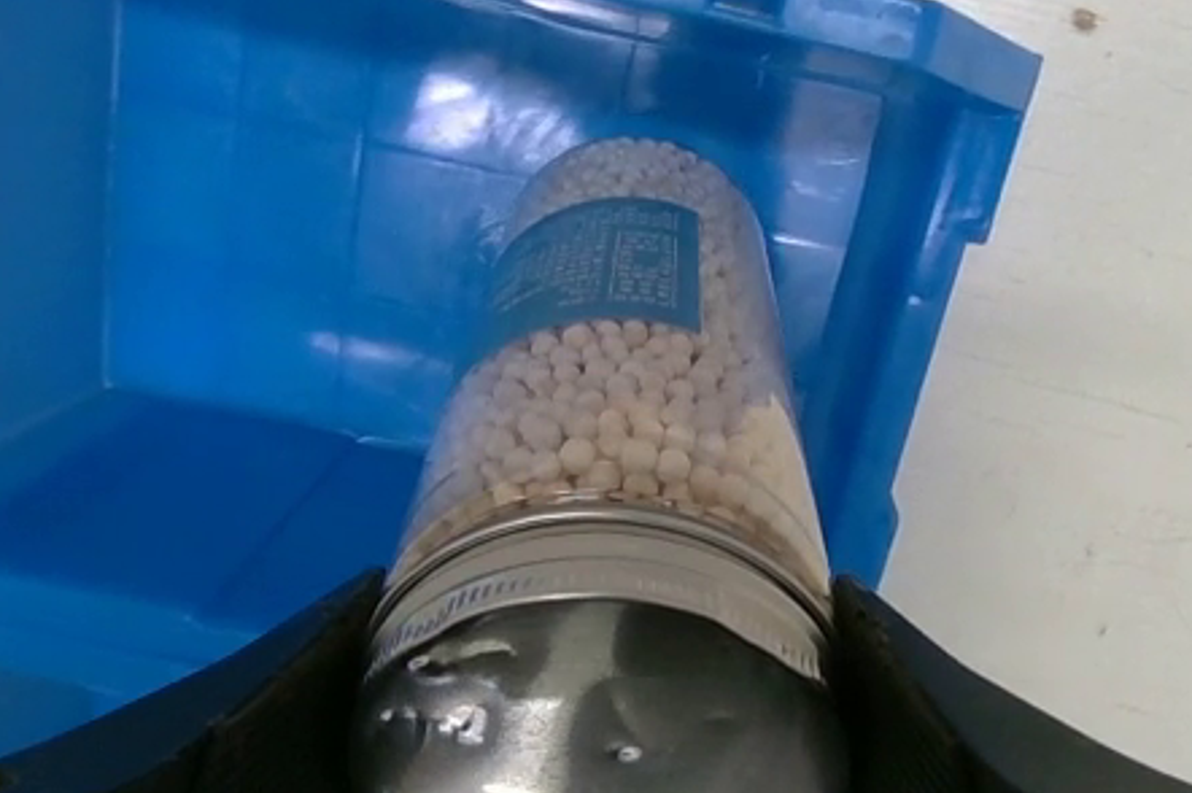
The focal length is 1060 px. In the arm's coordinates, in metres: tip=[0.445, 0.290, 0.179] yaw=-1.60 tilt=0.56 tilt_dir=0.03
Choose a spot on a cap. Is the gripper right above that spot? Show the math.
Cap: at (602, 775)
Where the gripper would land: (611, 594)
Error right in the image ~ 0.002 m
Error up in the image ~ -0.005 m
Image right, in the arm's axes = (cos(yaw), sin(yaw)) = (cos(-1.60), sin(-1.60)) = (-0.029, -1.000)
Image up, in the arm's axes = (-sin(yaw), cos(yaw)) = (1.000, -0.029)
Move = error right * image right + error up * image up = 0.002 * (-0.029, -1.000) + (-0.005) * (1.000, -0.029) = (-0.005, -0.002) m
New position = tip + move = (0.445, 0.290) + (-0.005, -0.002) = (0.440, 0.288) m
Distance to move = sqrt((-0.005)**2 + (-0.002)**2) = 0.005 m
Lined up (within 0.02 m)? 0.005 < 0.02, so yes
